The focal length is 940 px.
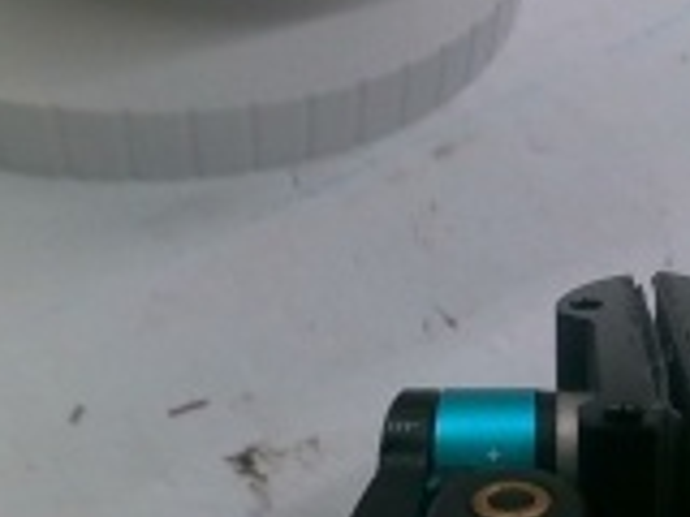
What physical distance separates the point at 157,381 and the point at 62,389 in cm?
1.3

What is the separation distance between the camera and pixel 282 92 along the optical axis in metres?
0.175

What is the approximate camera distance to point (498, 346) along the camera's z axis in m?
0.157

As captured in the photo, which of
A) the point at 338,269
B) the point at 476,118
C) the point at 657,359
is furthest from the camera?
the point at 476,118

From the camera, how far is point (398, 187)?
180 mm

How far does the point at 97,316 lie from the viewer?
0.514 ft

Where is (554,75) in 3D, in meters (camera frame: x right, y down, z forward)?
(0.046, -0.040, 0.206)

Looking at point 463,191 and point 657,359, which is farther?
point 463,191

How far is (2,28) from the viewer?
0.582 ft

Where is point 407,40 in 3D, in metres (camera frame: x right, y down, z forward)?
(0.013, -0.042, 0.188)

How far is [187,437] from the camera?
0.143 meters

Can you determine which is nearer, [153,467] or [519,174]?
[153,467]

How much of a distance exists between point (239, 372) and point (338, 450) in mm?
20

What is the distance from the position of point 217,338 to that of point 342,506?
3.5cm

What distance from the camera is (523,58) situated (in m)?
0.208

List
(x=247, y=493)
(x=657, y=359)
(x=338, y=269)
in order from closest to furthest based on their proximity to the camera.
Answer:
(x=657, y=359), (x=247, y=493), (x=338, y=269)

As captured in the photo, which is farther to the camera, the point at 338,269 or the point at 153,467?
the point at 338,269

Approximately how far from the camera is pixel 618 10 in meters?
0.224

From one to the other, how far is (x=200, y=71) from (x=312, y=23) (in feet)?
0.082

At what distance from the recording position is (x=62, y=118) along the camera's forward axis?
16.9 cm

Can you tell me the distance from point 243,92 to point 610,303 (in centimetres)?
8.8

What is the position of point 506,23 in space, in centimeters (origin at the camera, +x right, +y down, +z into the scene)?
(3.6, -5.2, 21.0)

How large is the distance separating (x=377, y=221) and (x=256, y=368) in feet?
0.123
